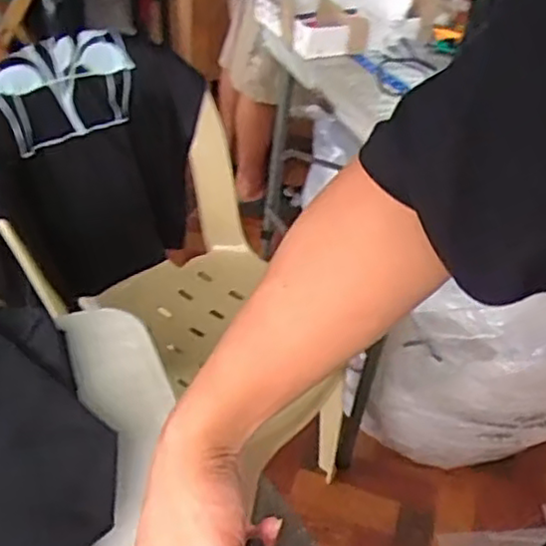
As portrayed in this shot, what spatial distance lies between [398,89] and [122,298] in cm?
56.0

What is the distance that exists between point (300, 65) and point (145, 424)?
78.4 centimetres

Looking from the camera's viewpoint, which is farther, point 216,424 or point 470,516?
point 470,516

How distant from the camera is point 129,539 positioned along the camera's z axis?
0.49 m

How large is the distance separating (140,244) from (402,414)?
21.60 inches

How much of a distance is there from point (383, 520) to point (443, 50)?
0.88 m

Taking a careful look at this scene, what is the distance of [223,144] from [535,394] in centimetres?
64.3

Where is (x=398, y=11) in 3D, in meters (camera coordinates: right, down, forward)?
(0.216, -0.452, 1.195)

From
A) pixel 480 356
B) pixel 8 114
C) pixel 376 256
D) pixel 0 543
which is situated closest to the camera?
pixel 376 256

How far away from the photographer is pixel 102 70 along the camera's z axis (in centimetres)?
102.3

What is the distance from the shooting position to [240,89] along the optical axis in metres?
1.76

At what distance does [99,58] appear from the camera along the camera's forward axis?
101.8cm

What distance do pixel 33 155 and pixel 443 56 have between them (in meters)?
0.73

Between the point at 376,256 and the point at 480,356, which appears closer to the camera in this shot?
the point at 376,256

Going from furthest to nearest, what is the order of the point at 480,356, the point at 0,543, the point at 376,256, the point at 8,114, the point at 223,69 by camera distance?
the point at 223,69 → the point at 480,356 → the point at 8,114 → the point at 0,543 → the point at 376,256

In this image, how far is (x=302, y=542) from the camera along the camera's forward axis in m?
1.29

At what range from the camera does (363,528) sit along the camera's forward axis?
4.329 ft

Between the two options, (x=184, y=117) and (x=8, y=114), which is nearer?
(x=8, y=114)

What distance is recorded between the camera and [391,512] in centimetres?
134.6

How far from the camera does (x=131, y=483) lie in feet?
1.69

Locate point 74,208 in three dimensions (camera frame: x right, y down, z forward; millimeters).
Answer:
(-311, -100, 1070)

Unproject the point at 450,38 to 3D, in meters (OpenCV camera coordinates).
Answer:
(0.316, -0.417, 1.230)

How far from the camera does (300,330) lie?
402mm
